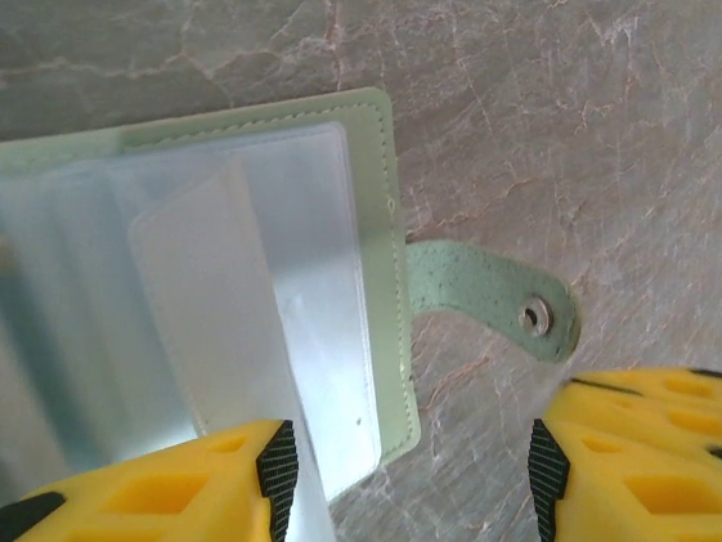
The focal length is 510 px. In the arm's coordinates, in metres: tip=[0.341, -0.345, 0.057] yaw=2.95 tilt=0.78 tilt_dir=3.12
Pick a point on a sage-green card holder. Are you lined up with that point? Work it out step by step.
Sage-green card holder: pixel (290, 179)
Where the gripper would land if lowered vertically: (298, 364)
Error right in the picture ≈ 0.004 m
Error up in the picture ≈ 0.044 m
Picture right, in the arm's axes = (cos(yaw), sin(yaw)) = (cos(2.95), sin(2.95)) = (-0.982, 0.190)
Picture up, in the arm's axes = (-sin(yaw), cos(yaw)) = (-0.190, -0.982)
Move = error right × picture right + error up × picture up = 0.004 × (-0.982, 0.190) + 0.044 × (-0.190, -0.982) = (-0.012, -0.042) m
Goal = tip + move = (0.341, -0.345) + (-0.012, -0.042) = (0.329, -0.387) m
Length of the move = √((-0.012)² + (-0.042)²) = 0.044 m
Lined up (within 0.02 m)? 0.044 ≥ 0.02, so no
